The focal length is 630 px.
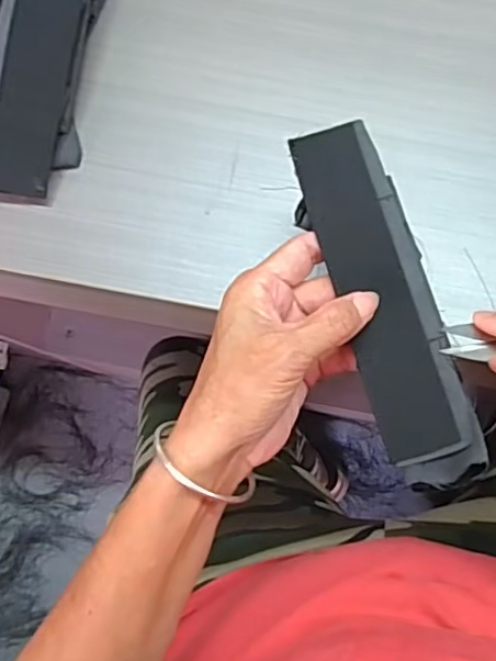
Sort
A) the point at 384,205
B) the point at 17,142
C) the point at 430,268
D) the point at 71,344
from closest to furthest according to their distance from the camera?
1. the point at 384,205
2. the point at 430,268
3. the point at 17,142
4. the point at 71,344

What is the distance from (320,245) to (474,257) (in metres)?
0.13

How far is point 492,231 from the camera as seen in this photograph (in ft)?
1.32

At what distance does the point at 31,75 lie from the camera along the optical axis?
450 millimetres

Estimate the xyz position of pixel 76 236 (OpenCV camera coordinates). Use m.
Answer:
(-0.108, -0.063, 0.464)

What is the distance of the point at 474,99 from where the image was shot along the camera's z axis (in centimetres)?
43.1

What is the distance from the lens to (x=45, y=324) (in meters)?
0.99

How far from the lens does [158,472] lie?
0.31 m

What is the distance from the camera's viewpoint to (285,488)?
52.9cm

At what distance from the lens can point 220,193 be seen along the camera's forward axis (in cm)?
44.9

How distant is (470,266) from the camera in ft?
1.31

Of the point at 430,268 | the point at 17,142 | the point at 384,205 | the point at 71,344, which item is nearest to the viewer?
the point at 384,205

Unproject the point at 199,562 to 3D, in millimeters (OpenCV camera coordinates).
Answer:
(-21, 120, 334)

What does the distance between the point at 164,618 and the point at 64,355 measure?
2.419 ft

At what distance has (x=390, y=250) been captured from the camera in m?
0.32

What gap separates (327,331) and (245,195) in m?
0.18

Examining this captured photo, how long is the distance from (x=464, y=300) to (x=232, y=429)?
189 mm

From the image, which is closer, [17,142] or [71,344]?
[17,142]

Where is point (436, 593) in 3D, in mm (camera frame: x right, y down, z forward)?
(107, 148, 333)

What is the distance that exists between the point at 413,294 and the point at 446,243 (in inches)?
4.53

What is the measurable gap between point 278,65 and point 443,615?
1.240ft

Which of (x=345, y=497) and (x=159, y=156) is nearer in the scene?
(x=159, y=156)
